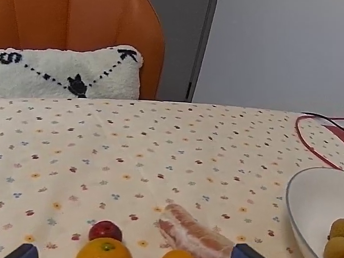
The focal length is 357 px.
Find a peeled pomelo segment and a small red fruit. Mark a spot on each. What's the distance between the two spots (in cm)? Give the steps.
Peeled pomelo segment: pixel (196, 239), depth ≈ 26.6 cm
Small red fruit: pixel (105, 230), depth ≈ 26.0 cm
Difference in the image plane ≈ 6.9 cm
Depth difference = 26.6 - 26.0 = 0.6 cm
Distance = √(difference in the image plane² + depth difference²) = √(6.9² + 0.6²) = 6.9 cm
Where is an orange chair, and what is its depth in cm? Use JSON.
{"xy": [69, 21], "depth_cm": 85.4}
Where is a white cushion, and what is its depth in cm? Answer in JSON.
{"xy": [40, 72], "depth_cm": 73.2}
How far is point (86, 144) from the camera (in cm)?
39.0
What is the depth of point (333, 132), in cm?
58.5
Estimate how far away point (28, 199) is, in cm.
29.9
